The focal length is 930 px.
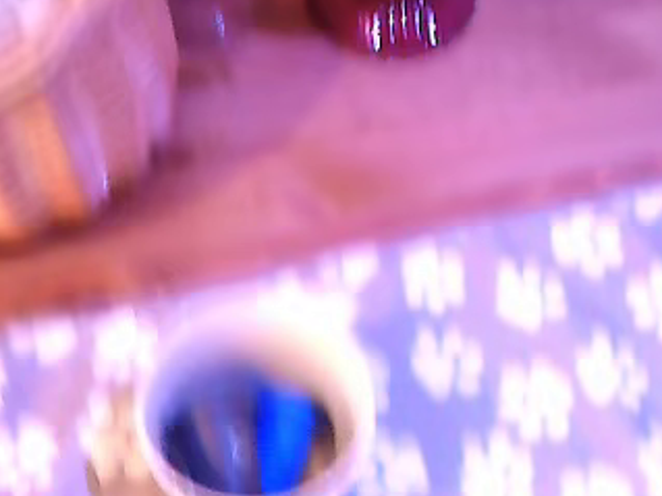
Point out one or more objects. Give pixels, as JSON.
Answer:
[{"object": "cup", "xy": [185, 486]}]

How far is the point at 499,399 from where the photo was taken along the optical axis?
15.79 inches

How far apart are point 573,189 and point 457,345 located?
106 millimetres

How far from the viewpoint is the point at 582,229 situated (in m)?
0.449

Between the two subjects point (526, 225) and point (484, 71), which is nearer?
point (526, 225)

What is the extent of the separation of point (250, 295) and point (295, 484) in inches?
3.91

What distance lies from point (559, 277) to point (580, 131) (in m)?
0.089

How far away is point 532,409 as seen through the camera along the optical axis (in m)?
0.400

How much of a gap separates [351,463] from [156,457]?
6.5 cm

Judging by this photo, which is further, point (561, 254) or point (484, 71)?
point (484, 71)

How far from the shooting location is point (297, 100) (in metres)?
0.488

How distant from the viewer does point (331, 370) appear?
1.102 ft

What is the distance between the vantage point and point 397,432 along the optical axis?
1.281 ft

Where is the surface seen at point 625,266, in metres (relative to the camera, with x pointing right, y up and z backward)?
(0.134, -0.009, -0.440)

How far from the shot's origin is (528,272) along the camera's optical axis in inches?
17.13

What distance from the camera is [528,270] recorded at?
0.436 m

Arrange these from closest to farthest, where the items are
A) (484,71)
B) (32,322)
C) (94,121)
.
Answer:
(94,121) < (32,322) < (484,71)

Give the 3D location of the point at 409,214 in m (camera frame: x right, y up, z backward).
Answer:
(0.037, 0.016, -0.454)
